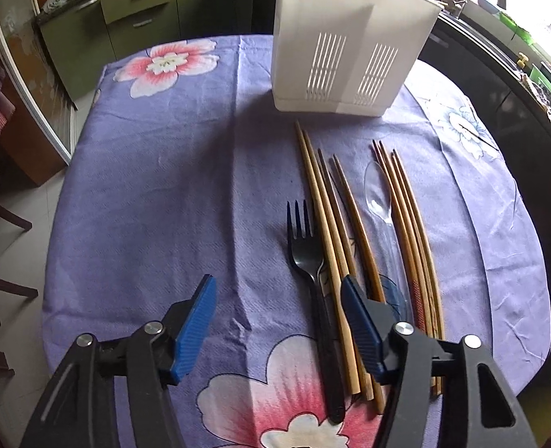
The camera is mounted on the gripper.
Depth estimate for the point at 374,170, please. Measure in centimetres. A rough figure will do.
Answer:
approximately 22 centimetres
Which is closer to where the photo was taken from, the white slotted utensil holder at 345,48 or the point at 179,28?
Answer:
the white slotted utensil holder at 345,48
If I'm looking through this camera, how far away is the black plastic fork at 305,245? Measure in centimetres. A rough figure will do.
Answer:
approximately 18 centimetres
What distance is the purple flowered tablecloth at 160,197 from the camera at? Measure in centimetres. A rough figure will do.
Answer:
approximately 19 centimetres
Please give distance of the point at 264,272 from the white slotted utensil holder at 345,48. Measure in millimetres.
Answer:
approximately 197 millimetres
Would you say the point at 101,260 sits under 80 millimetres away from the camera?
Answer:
no
